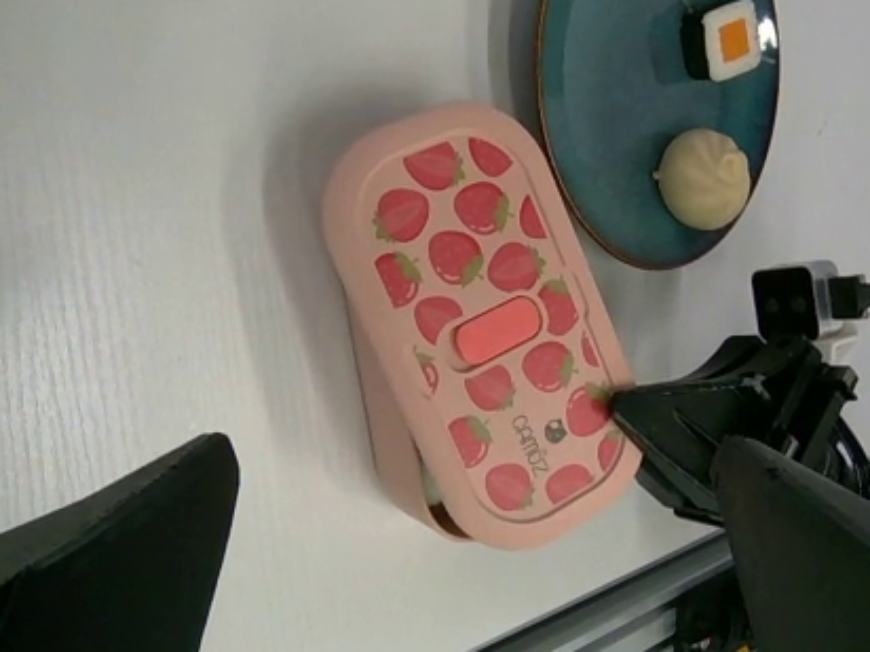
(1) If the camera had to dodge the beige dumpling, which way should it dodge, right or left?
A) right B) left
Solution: B)
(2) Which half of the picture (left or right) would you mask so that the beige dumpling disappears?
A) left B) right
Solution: B)
